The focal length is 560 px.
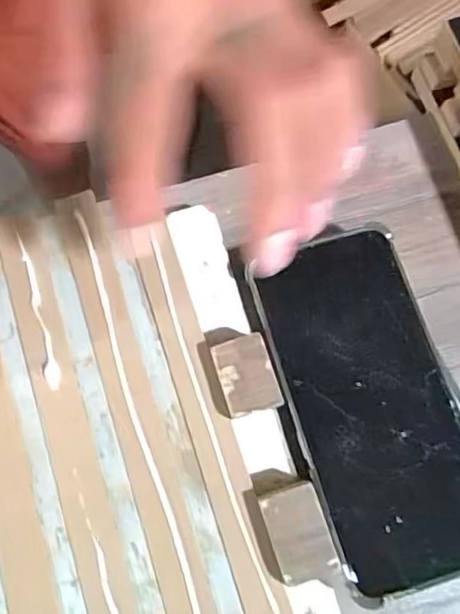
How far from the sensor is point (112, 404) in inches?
10.56

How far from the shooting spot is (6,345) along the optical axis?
27.2 centimetres

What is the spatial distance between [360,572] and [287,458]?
0.187 feet

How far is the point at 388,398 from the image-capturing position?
0.271m

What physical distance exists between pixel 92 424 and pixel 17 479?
41mm

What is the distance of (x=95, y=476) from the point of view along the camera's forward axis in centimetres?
26.1

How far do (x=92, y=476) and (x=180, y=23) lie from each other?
194mm

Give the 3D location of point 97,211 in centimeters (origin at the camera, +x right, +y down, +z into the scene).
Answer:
(-6.9, -5.0, 29.0)

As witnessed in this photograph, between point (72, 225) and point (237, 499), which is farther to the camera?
point (72, 225)

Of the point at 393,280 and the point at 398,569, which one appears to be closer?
the point at 398,569

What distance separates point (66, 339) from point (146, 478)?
7.7cm

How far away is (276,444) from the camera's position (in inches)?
10.71

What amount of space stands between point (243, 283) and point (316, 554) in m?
0.129

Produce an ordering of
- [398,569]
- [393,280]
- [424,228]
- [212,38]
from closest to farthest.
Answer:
[212,38] < [398,569] < [393,280] < [424,228]

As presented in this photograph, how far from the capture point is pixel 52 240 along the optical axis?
284mm

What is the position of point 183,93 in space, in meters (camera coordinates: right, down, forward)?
(-0.016, -0.072, 0.188)

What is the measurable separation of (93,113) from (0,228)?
112mm

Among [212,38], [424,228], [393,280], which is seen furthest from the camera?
[424,228]

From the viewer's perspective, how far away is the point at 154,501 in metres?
0.259

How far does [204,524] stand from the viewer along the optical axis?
25.8cm

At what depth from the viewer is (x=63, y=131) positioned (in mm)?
208

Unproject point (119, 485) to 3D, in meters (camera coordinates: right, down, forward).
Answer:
(-0.051, 0.082, 0.260)

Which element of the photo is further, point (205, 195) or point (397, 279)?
point (397, 279)
